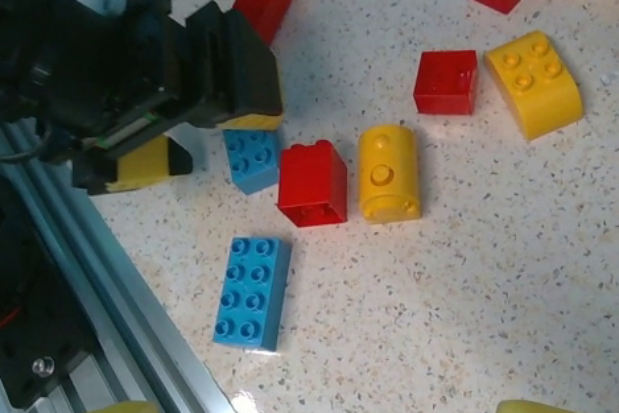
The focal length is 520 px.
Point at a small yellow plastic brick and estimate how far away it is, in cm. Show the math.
Position in the image: (536, 85)
Edge pixels: (513, 41), (559, 128)
Apparent size = √((559 − 513)² + (128 − 41)²) = 98 px
Real size ≈ 5.7 cm
Depth = focal length × real size / apparent size = 520 × 5.7 / 98 = 30.2 cm
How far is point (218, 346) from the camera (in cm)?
31.2
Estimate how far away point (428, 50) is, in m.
0.334
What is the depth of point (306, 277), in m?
0.307
